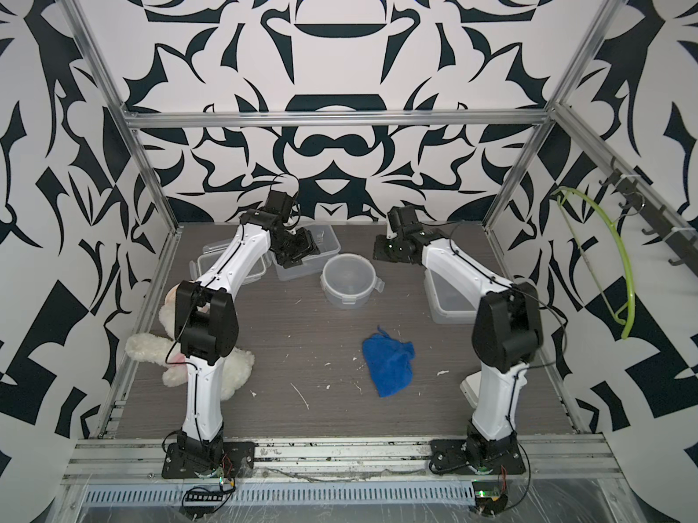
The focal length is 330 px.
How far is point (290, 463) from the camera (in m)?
0.755
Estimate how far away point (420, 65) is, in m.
0.857
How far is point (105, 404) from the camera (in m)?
0.875
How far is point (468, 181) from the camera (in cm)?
113.5
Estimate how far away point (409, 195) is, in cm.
118.1
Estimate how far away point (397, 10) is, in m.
0.761
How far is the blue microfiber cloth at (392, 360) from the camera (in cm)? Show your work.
Edge pixels: (382, 330), (401, 389)
Physical size ≈ 16.3 cm
Size in pixels = sqrt((401 - 382)^2 + (389 - 330)^2) = 62 px
Distance from the camera = focal length * physical size / size in pixels = 330 * 16.3 / 62 = 86.8 cm
